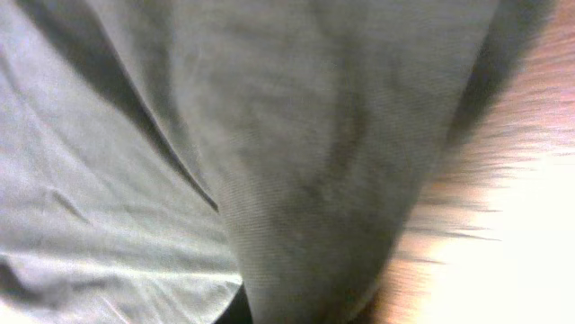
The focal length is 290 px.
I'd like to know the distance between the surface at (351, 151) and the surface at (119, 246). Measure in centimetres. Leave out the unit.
13.4
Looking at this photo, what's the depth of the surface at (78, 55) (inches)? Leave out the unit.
4.6
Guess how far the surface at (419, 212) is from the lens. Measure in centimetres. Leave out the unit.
8.3
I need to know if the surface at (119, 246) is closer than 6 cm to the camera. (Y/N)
N
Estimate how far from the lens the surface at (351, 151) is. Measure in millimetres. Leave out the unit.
79
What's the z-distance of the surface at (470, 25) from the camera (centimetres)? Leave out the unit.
6.1
